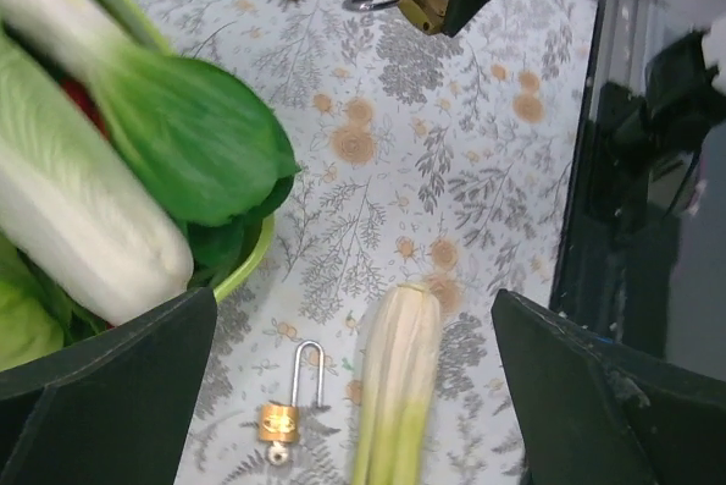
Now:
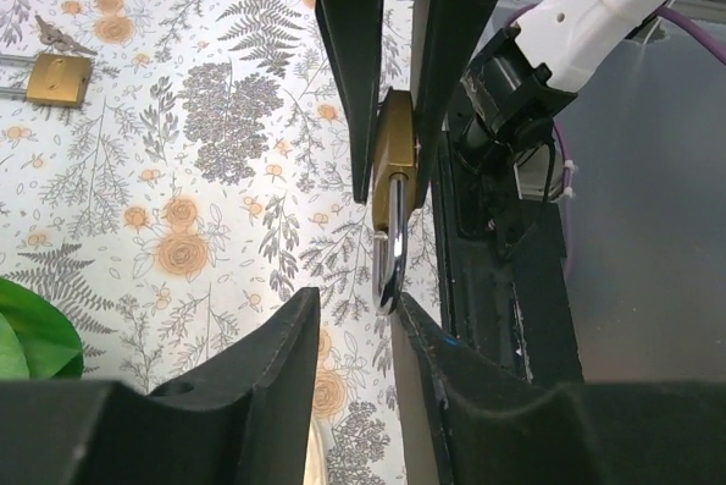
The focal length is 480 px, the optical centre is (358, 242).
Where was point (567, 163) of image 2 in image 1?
[700, 184]
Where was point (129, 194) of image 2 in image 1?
[321, 83]
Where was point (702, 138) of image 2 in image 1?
out of view
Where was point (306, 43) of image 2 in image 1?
[494, 9]
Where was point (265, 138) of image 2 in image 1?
[441, 76]
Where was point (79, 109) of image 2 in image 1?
[296, 2]
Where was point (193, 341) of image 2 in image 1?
[346, 216]
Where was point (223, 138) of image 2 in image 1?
[407, 64]
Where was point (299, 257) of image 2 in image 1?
[447, 181]
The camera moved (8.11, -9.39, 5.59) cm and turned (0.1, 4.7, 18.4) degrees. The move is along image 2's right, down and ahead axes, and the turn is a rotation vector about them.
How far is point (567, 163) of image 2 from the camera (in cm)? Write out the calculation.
Match in image 1: (700, 184)
Lens distortion: small
With the camera's turn undone = (700, 184) rotated by (-0.1, -4.7, -18.4) degrees = (611, 94)
Shift in y = 94 - 163 = -69 px
Pixels from centre = 94 - 242 = -148 px
Depth = (focal length * move down - pixels from centre * move ahead) / shift = (480 * (-9.39) - (-148) * 5.59) / (-69) = (-4507.2 - (-827.32)) / (-69) = -3679.88 / (-69) = 53.3 cm
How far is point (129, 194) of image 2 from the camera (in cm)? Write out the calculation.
Match in image 1: (321, 83)
Lens distortion: small
With the camera's turn undone = (321, 83) rotated by (-0.1, -4.7, -18.4) degrees = (233, 108)
Shift in x = 233 - 129 = 104 px
Pixels from centre = 233 - 358 = -125 px
Depth = (focal length * move right - pixels from centre * move ahead) / shift = (480 * 8.11 - (-125) * 5.59) / 104 = (3892.8 - (-698.75)) / 104 = 4591.55 / 104 = 44.1 cm
